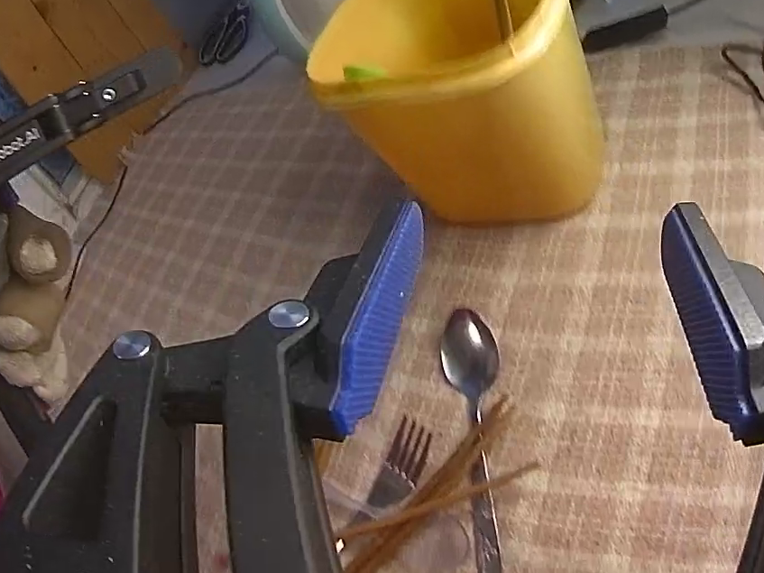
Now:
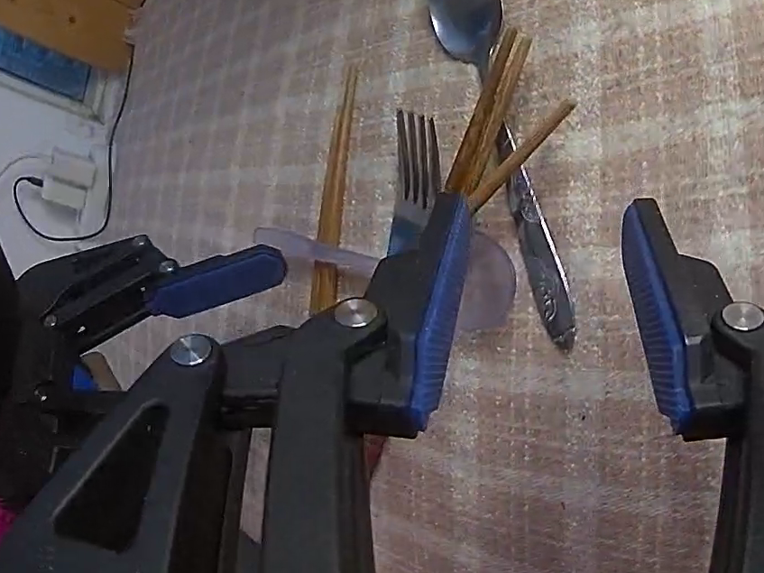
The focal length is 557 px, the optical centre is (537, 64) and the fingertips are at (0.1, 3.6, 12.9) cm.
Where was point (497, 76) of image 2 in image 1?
[487, 423]
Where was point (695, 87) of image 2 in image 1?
[619, 468]
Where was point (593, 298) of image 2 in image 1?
[519, 570]
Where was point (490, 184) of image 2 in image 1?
[466, 491]
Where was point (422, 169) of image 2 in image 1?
[411, 455]
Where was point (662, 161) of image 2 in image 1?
[585, 505]
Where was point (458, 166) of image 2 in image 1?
[445, 470]
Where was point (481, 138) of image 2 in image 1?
[466, 458]
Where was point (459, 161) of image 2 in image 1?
[446, 467]
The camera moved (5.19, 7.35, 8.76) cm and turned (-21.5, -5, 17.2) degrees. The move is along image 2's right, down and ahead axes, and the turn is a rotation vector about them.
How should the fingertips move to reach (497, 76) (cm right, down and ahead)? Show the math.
Match in image 1: (487, 423)
Lens distortion: large, but it mostly cancels out here
Corrected for the turn = (487, 423) rotated by (21.5, 5, -17.2) degrees = (604, 171)
Disparity in x = 604 - 497 = 107 px
Pixels from centre = 604 - 537 = 67 px
Depth = (focal length * move right - pixels from centre * move ahead) / disparity = (557 * 5.19 - 67 * 8.76) / 107 = (2890.83 - 586.92) / 107 = 2303.91 / 107 = 21.5 cm
Right of the camera = (x - centre x) * depth / focal length = (497 - 537) * 21.5 / 557 = -1.5 cm
Down from the camera = (y - centre y) * depth / focal length = (76 - 64) * 21.5 / 557 = 0.5 cm
Offset = (right, down, depth) - fingertips = (-1.5, 0.5, 21.5) - (0.1, 3.6, 12.9) = (-1.6, -3.1, 8.6) cm
Between the fingers? no
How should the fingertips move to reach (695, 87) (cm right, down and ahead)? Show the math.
Match in image 1: (619, 468)
Lens distortion: too large to triangulate
Estimated depth ≈ 17.1 cm
Right of the camera ≈ 5.0 cm
Down from the camera ≈ 0.8 cm
Offset = (right, down, depth) - fingertips = (5.0, 0.8, 17.1) - (0.1, 3.6, 12.9) = (4.9, -2.8, 4.2) cm
Between the fingers? no
